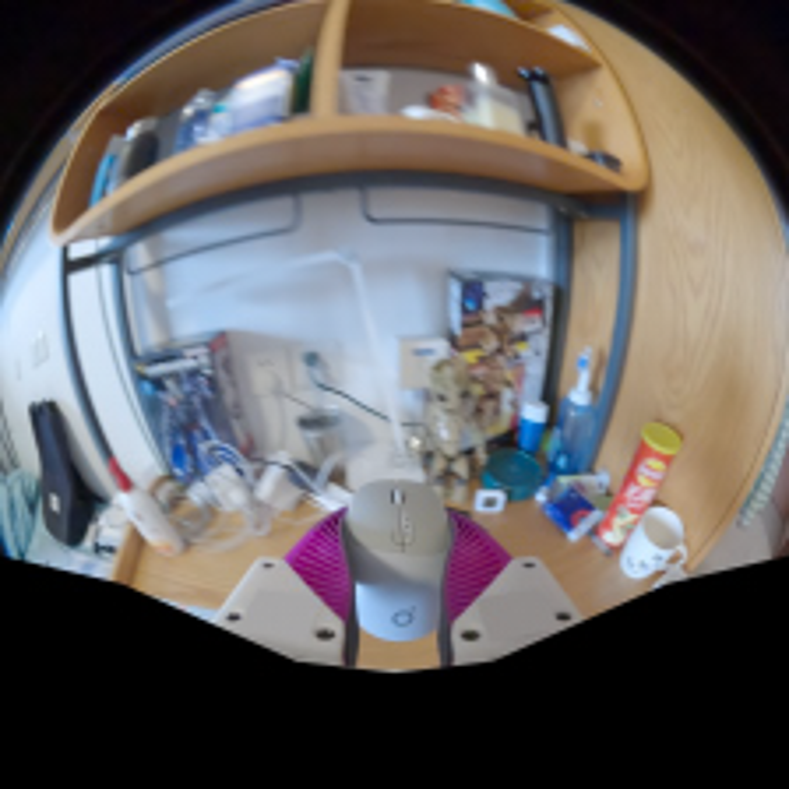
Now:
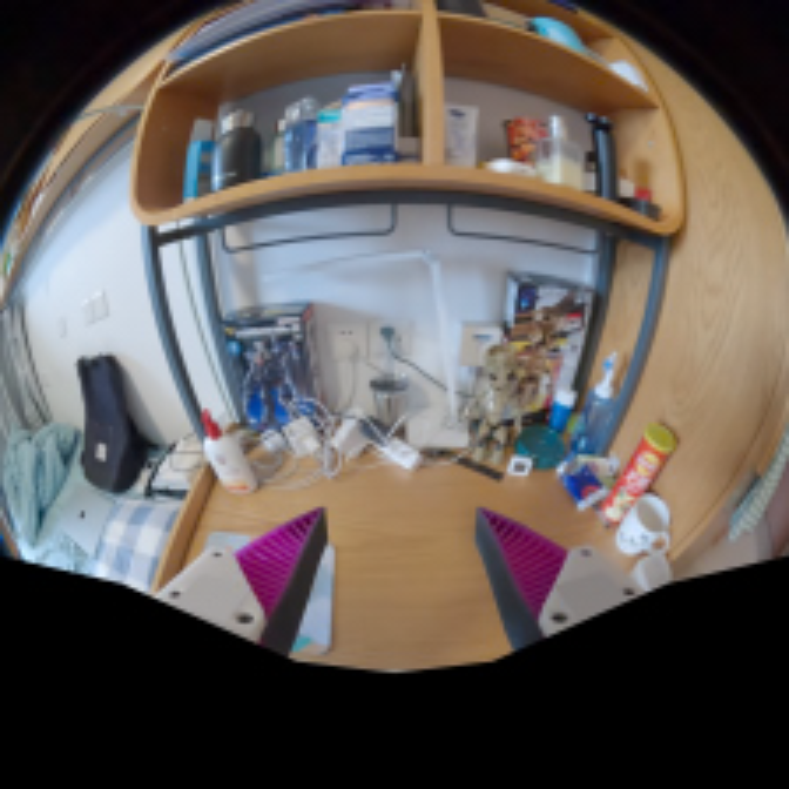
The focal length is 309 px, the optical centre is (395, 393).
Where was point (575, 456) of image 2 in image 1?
[556, 478]
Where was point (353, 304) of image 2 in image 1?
[271, 328]
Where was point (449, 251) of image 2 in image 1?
[375, 255]
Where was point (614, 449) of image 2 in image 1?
[601, 462]
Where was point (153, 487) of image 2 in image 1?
[98, 543]
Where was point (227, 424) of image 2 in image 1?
[156, 476]
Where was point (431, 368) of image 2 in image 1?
[368, 396]
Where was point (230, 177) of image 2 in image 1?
[122, 181]
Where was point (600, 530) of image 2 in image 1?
[600, 559]
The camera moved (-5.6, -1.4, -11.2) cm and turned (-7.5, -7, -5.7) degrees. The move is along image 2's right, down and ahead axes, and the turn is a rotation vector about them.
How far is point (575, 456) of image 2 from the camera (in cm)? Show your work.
Match in image 1: (556, 478)
Lens distortion: too large to triangulate
Estimated depth ≈ 60.5 cm
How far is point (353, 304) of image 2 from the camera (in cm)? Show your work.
Match in image 1: (271, 328)
Lens distortion: too large to triangulate
Estimated depth ≈ 62.7 cm
